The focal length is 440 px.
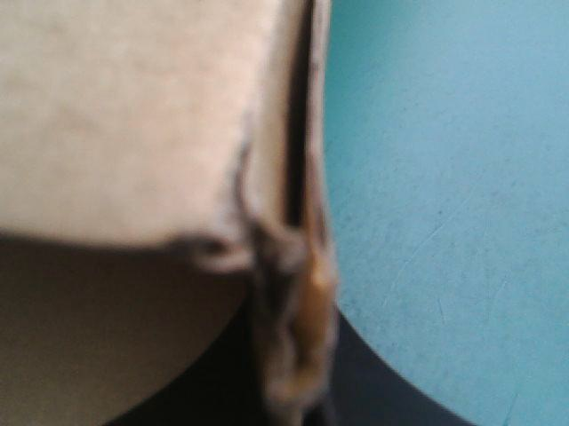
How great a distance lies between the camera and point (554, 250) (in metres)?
0.243

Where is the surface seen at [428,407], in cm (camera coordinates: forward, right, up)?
(6.4, 2.1, -3.1)

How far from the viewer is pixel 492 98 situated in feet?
0.986

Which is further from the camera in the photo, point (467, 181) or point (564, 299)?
point (467, 181)

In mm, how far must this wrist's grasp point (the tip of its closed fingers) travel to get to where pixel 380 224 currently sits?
146

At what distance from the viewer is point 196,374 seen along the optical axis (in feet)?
0.243

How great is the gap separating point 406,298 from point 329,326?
15.5 cm

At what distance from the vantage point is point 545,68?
1.021ft

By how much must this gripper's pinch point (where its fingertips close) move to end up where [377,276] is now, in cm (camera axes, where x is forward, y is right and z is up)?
(11.8, 5.0, -1.4)

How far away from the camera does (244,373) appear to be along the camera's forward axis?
7.4 centimetres

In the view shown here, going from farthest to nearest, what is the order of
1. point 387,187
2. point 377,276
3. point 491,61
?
1. point 491,61
2. point 387,187
3. point 377,276

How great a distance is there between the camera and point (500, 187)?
26.5 cm

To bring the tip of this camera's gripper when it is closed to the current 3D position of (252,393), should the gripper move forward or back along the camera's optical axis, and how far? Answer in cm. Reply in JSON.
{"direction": "back", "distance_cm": 5.5}

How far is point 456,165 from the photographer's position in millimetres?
275

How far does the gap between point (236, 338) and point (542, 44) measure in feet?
1.110

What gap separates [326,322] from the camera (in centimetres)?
9.3

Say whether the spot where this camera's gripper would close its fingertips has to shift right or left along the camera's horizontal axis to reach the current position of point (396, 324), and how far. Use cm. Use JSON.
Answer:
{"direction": "right", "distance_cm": 5.7}

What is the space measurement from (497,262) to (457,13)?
0.206m

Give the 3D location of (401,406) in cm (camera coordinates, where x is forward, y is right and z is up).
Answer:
(6.5, 1.7, -3.1)

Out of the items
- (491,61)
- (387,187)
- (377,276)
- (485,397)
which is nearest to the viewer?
(485,397)

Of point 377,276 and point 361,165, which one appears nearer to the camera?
point 377,276

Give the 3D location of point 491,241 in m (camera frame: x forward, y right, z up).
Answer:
(0.248, 0.116, -0.028)

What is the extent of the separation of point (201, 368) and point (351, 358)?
0.027 meters

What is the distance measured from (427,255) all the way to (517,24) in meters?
0.210

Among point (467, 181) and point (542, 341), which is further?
point (467, 181)

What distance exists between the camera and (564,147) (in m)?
0.277

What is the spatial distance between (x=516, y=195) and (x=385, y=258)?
9.0cm
